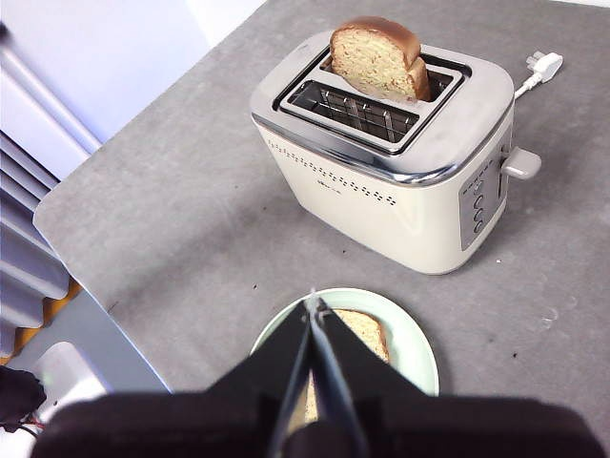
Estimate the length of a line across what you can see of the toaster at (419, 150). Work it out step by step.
Real size ≈ 29.2 cm
Opposite edges: (292, 52), (501, 214)
Size in pixels = √((501 - 292)² + (214 - 52)²) = 264 px
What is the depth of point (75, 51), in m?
1.29
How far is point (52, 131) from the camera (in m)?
1.35
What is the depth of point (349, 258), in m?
0.53
